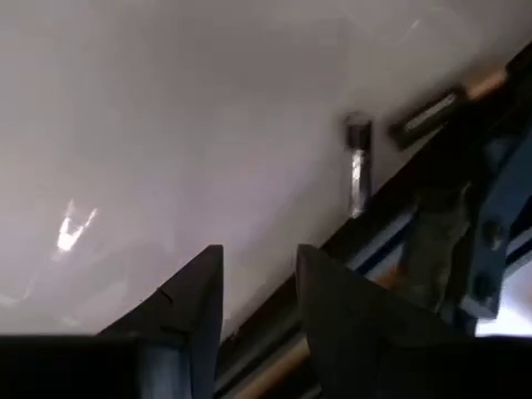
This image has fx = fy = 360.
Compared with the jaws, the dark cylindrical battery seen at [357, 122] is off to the right.
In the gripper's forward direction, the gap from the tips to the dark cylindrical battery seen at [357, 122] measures 54 mm.
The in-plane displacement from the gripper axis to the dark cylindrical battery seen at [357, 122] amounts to 42 mm to the right and 34 mm up.
